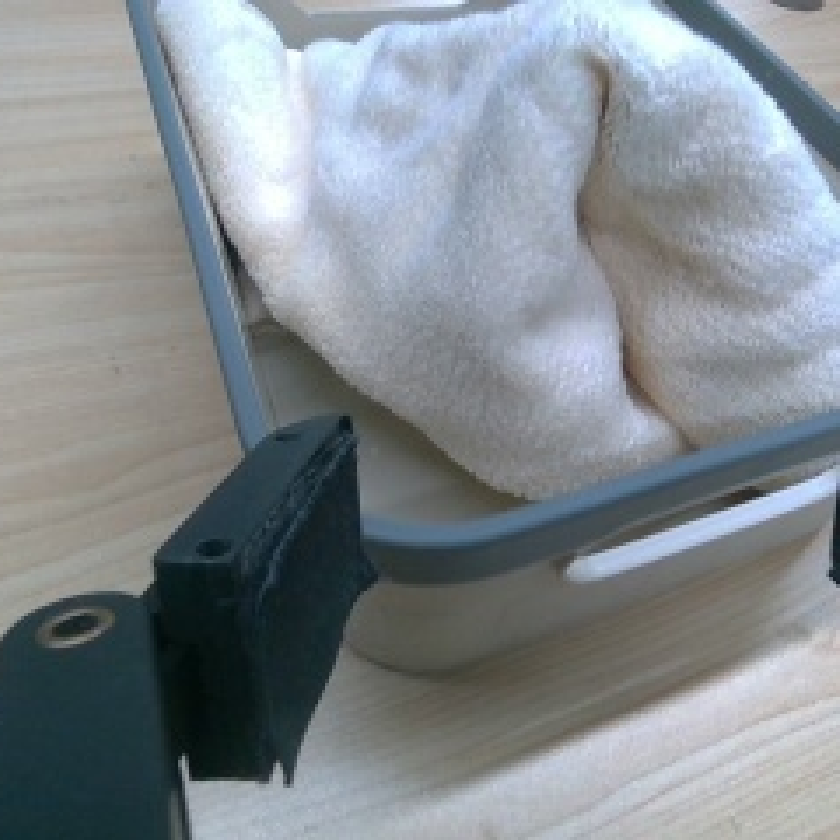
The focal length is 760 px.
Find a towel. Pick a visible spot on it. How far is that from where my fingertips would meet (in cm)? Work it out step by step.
Where the fingertips would meet: at (590, 463), depth ≈ 11.2 cm
Towel: at (551, 246), depth ≈ 16.2 cm
Forward = object depth - fingertip depth = 16.2 - 11.2 = 5.0 cm
Right of the fingertips ≈ -0.4 cm
Down from the fingertips ≈ -4.3 cm
Straight-line distance = √(forward² + right² + down²) = √(5.0² + (-0.4)² + (-4.3)²) = 6.6 cm
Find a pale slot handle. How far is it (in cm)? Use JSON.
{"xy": [691, 530], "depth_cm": 17.9}
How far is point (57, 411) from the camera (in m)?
0.23
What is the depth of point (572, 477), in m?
0.19
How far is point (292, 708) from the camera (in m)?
0.08
